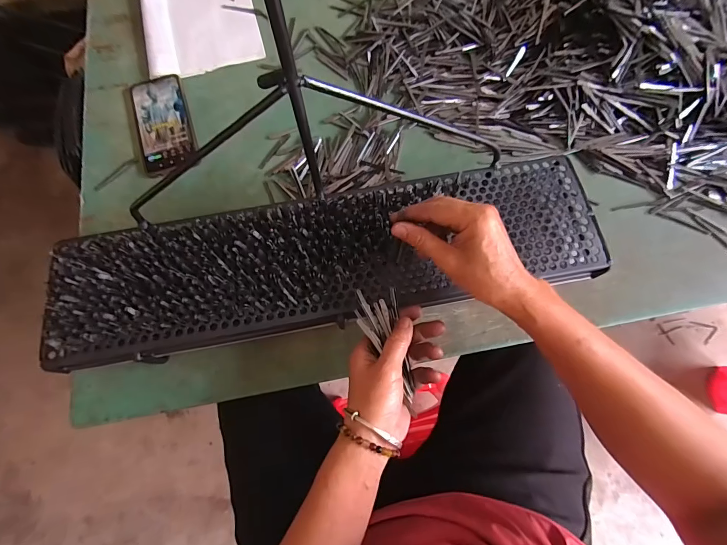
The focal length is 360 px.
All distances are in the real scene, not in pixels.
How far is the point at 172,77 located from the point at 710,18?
2.511 feet

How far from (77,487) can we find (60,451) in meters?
0.120

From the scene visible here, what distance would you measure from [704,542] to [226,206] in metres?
0.575

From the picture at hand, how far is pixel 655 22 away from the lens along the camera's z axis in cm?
47.1

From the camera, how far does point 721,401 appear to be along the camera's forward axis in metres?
0.974

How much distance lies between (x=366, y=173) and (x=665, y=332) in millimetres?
1070

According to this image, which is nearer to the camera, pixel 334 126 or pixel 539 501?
pixel 539 501

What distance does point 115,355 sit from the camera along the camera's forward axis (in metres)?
0.371

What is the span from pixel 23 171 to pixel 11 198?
0.321 ft

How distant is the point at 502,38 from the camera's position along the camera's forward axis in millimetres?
539

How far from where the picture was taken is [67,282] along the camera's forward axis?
37.1 centimetres

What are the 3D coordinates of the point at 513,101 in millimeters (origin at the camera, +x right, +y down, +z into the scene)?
(218, -249, 516)

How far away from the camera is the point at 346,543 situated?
284 millimetres

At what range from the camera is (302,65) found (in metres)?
0.560

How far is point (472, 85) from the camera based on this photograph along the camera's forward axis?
0.522 m

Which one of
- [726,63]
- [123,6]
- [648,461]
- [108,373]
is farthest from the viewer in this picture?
[123,6]

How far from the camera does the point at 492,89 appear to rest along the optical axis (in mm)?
519

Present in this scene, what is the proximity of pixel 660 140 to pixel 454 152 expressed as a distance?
285mm

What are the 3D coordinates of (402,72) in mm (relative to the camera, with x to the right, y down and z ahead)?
(58, -301, 536)

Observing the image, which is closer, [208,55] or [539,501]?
[539,501]

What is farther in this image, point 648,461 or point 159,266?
point 159,266

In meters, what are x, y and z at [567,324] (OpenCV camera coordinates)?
(0.163, 0.041, 0.286)

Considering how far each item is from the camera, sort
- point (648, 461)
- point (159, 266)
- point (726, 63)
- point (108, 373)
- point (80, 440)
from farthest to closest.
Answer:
point (80, 440), point (726, 63), point (108, 373), point (159, 266), point (648, 461)
